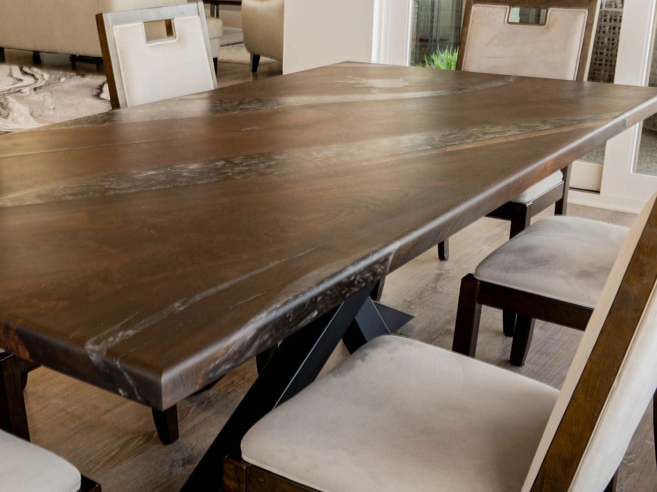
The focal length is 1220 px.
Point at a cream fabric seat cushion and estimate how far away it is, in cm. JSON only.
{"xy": [412, 439], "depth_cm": 189.4}
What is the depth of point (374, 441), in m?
1.892
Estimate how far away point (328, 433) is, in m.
1.913
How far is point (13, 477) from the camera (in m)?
1.816
